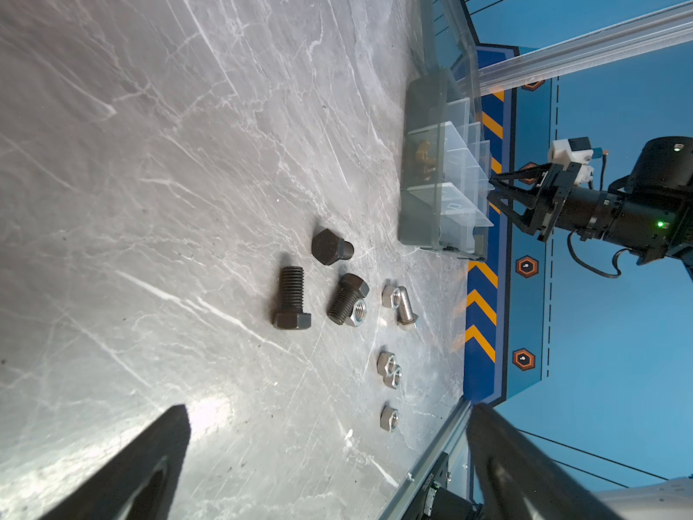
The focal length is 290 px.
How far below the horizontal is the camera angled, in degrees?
35
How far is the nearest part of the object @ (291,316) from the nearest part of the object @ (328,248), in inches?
1.1
